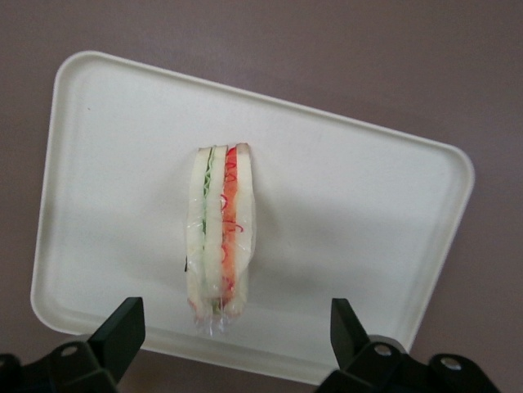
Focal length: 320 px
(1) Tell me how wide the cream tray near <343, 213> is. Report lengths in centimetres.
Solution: The span of the cream tray near <343, 213> from edge to edge is 27.4 cm.
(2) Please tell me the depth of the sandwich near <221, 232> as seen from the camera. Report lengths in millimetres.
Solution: From the viewpoint of this photo, the sandwich near <221, 232> is 232 mm away.
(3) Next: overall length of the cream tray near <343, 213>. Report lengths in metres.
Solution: In the real world, the longest dimension of the cream tray near <343, 213> is about 0.389 m.
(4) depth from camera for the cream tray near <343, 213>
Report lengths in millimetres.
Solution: Looking through the camera, the cream tray near <343, 213> is about 304 mm away.
